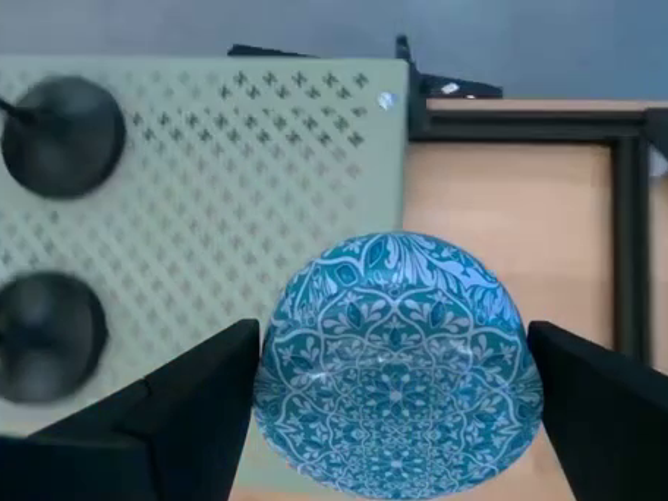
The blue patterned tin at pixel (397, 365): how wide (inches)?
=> 2.2
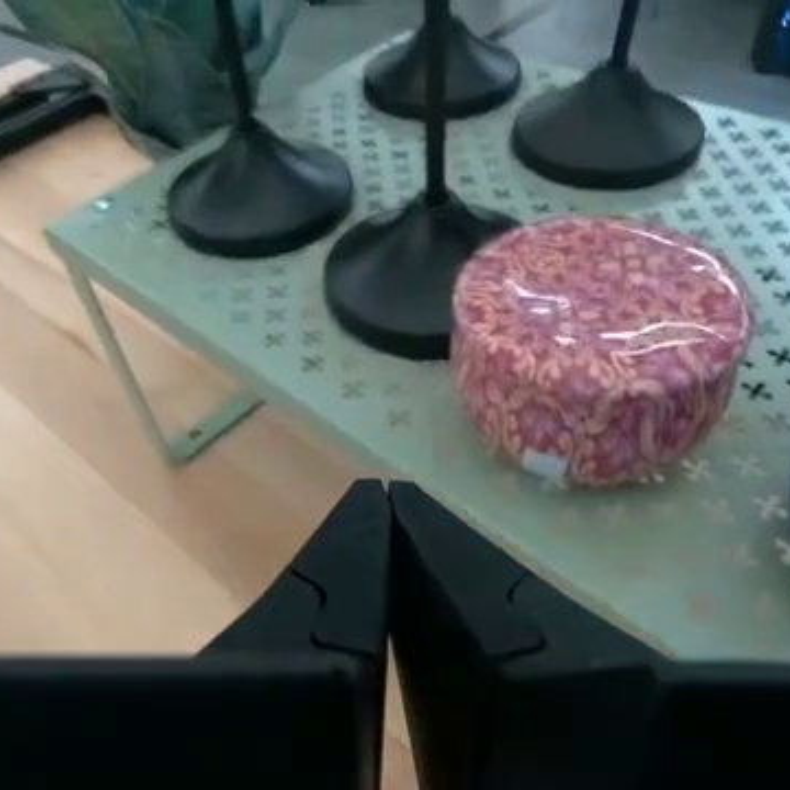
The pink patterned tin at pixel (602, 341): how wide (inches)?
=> 2.3
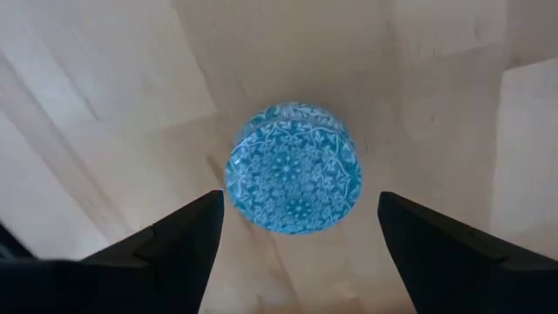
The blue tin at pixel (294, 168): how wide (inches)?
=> 2.2
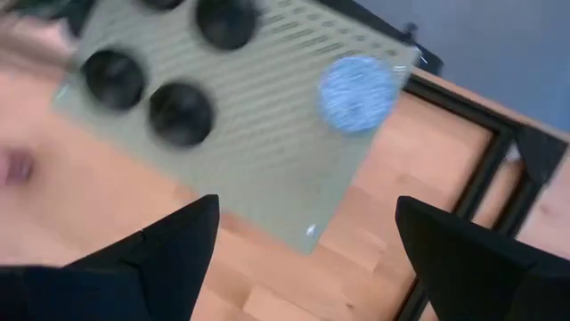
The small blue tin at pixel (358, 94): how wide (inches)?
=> 2.4
